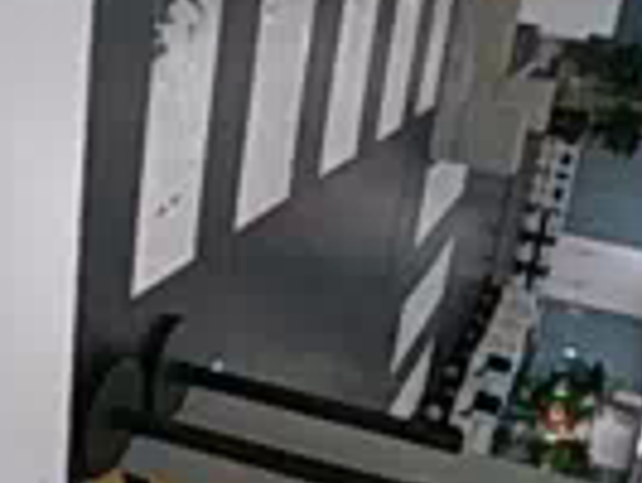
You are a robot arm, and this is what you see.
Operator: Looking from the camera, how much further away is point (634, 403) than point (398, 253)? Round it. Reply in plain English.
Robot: In this image, point (634, 403) is behind point (398, 253) by roughly 7.8 m.
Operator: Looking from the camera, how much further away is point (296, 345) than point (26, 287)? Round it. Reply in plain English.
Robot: In this image, point (296, 345) is behind point (26, 287) by roughly 3.9 m.
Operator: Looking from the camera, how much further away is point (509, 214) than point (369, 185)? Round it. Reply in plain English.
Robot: In this image, point (509, 214) is behind point (369, 185) by roughly 9.1 m.
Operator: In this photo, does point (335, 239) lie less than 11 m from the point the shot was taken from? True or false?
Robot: true
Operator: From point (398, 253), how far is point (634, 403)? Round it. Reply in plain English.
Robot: The segment joining point (398, 253) and point (634, 403) has a length of 8.9 m.
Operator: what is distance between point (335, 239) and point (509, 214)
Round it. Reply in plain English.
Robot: The actual distance between point (335, 239) and point (509, 214) is close to 9.8 m.
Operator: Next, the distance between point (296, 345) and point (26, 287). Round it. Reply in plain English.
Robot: The estimated distance from point (26, 287) to point (296, 345) is 3.9 m.
